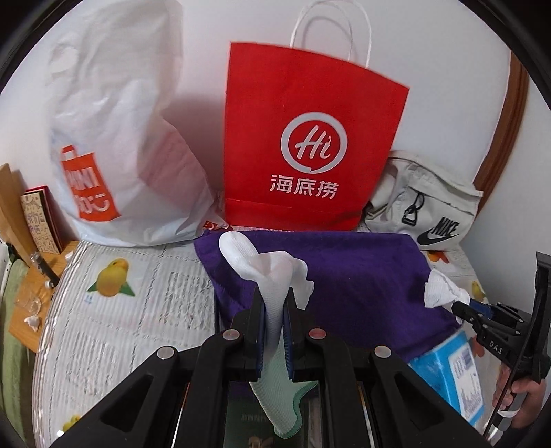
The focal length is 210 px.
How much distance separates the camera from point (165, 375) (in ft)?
0.164

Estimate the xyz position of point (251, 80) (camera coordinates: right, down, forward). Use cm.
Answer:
(-2.2, -17.4, 18.4)

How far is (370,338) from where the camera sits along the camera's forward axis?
233mm

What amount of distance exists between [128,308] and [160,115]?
0.229 meters

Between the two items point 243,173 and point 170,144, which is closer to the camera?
point 170,144

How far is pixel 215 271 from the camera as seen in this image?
232 millimetres

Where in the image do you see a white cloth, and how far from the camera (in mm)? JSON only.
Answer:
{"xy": [439, 291], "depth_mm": 196}

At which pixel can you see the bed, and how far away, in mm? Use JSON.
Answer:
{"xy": [103, 310], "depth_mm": 201}

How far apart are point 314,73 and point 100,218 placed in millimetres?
301

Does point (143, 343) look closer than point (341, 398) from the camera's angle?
No

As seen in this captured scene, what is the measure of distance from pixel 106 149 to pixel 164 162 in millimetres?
71

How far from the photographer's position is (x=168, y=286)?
0.249 metres

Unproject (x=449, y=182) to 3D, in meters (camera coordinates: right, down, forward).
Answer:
(0.340, -0.110, 0.288)

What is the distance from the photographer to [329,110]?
20.8 centimetres

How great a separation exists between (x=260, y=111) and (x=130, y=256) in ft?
0.880

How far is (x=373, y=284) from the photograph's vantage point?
294 mm

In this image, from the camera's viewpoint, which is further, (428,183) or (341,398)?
(428,183)

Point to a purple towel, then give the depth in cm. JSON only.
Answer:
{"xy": [362, 276], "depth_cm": 30.3}

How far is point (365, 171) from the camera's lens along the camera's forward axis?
26.9 cm

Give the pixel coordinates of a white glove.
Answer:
(265, 272)

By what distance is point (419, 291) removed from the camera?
0.276 m
